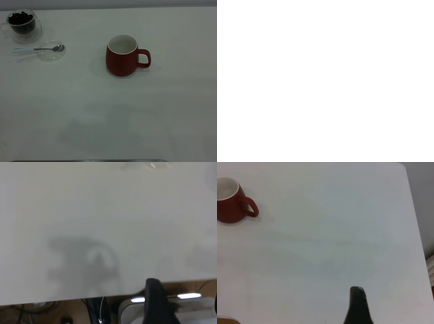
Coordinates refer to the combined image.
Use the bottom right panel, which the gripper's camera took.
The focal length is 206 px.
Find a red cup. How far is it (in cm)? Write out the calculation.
Location: (232, 200)
Endpoints: (238, 182), (238, 222)
Size in the image = 222 − 182 = 40 px
Actual size ≈ 10.2 cm
Distance = focal length × actual size / size in the image = 206 × 10.2 / 40 = 52.5 cm
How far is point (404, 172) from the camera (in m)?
0.703
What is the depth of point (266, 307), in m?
0.450
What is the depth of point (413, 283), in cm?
50.6
